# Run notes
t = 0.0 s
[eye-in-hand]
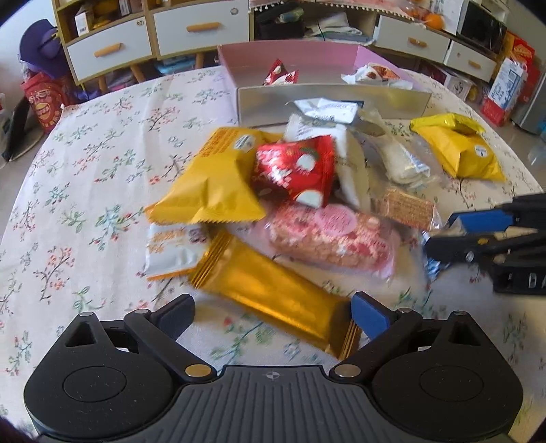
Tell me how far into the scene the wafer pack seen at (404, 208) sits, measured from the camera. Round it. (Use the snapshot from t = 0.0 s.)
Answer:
Around 16 cm.
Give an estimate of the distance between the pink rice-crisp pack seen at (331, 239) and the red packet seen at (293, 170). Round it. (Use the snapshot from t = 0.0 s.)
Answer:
It's about 5 cm.
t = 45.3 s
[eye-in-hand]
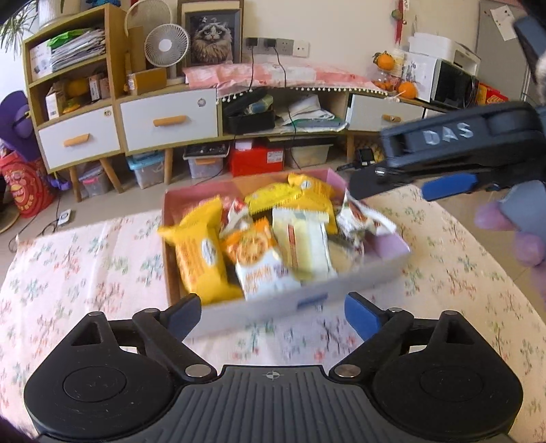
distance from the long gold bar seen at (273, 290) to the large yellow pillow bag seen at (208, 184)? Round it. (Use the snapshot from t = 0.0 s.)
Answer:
7 cm or so.
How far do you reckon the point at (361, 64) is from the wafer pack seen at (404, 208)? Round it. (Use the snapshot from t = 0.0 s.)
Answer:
It comes to 35 cm.
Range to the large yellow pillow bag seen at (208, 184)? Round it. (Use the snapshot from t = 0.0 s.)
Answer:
15 cm, roughly.
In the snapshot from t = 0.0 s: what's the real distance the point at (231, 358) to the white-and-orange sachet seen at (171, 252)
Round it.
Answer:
About 8 cm.
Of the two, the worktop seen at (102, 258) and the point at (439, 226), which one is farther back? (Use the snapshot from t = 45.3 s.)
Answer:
The point at (439, 226) is more distant.
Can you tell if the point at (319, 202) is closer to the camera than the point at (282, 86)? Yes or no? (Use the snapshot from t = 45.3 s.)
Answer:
Yes
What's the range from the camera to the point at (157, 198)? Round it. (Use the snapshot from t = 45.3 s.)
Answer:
94 cm.
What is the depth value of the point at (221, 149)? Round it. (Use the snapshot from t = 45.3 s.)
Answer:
98 cm.
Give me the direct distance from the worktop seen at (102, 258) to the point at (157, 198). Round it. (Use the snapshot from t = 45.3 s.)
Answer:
Close to 72 cm.
